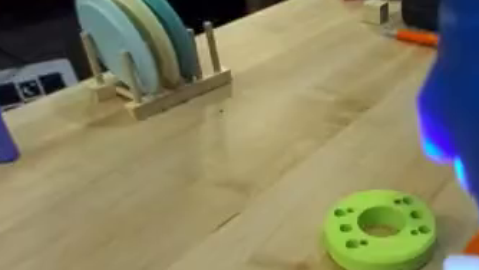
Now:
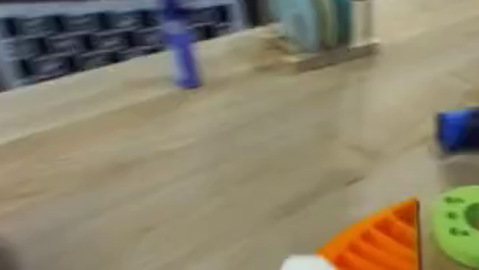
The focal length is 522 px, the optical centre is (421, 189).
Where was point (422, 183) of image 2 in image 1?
[305, 203]
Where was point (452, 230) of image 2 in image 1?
[349, 243]
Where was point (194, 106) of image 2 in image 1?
[15, 181]
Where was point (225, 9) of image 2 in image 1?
[55, 80]
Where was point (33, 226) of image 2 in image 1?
out of view
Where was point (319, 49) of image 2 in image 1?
[161, 89]
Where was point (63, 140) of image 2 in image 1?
out of view
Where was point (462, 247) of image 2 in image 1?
[364, 258]
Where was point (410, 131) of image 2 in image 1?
[283, 153]
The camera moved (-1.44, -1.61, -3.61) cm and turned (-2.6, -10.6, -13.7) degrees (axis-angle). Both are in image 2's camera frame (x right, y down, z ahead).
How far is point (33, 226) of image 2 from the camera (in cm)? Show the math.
In image 1: out of view, so can't triangulate
Depth by eye ≈ 40.4 cm
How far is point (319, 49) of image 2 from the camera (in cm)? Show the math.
In image 1: (161, 89)
Lens distortion: small
With the camera's turn undone = (161, 89) rotated by (2.6, 10.6, 13.7) degrees = (301, 27)
Disparity in y = 27 - 49 = -22 px
Pixels from centre = 27 - 189 = -162 px
Depth = (focal length · move down - pixels from centre · move ahead) / disparity = (522 · (-1.61) - (-162) · (-3.61)) / (-22) = (-840.42 - 584.82) / (-22) = -1425.24 / (-22) = 64.8 cm
